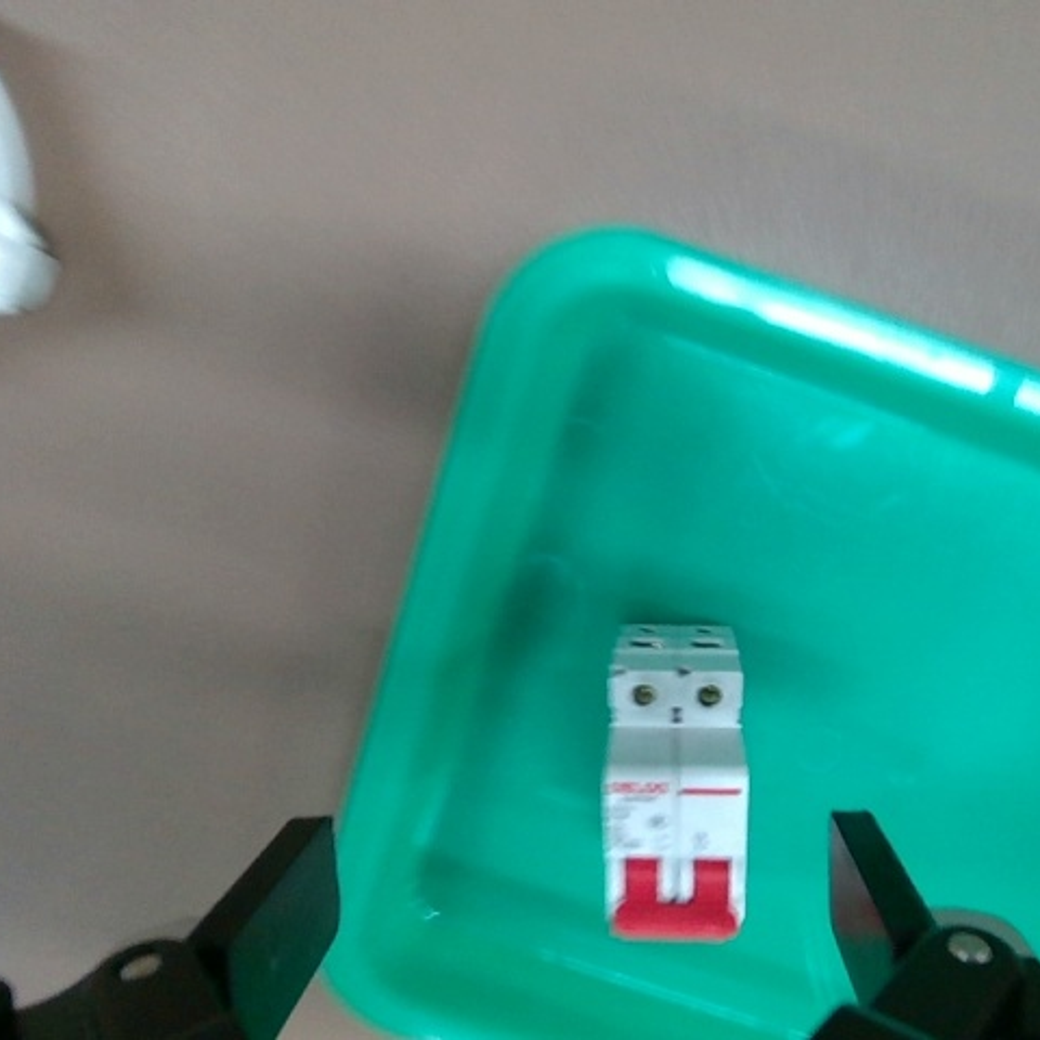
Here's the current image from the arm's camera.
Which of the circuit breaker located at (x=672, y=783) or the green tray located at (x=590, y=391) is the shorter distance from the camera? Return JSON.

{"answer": "circuit breaker"}

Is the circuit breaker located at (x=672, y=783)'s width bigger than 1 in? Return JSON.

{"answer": true}

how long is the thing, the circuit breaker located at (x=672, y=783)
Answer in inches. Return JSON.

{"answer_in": 3.5}

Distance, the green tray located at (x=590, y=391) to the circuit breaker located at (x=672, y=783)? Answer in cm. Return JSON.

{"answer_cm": 11.5}

